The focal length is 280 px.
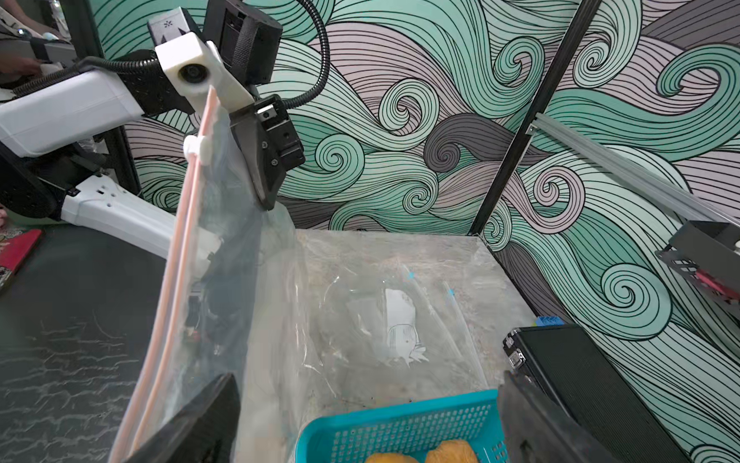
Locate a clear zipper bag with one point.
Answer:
[221,263]

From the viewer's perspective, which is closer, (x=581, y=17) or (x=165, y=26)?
(x=165, y=26)

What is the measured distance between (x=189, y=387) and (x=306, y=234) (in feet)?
2.184

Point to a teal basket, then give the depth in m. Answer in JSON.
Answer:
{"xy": [396, 421], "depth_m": 0.404}

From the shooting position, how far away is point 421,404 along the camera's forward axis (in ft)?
1.373

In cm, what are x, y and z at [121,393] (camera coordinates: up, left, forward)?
(-23.0, 37.8, 43.3)

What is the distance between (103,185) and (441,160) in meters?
0.767

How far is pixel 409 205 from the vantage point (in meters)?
0.937

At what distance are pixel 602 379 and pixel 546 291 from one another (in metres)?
0.243

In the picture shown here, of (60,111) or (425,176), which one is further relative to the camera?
(425,176)

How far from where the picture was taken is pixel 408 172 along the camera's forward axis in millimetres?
860

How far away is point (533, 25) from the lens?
68.3cm

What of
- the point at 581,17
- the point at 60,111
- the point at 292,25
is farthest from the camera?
the point at 581,17

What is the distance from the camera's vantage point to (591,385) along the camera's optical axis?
1.841 feet

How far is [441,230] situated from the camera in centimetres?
104.0

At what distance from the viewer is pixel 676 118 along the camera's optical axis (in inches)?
20.52

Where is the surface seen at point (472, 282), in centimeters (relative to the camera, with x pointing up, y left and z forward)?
(-13.6, -29.5, 81.6)

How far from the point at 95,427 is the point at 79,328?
178 mm

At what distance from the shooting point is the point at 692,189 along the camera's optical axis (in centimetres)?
50.2
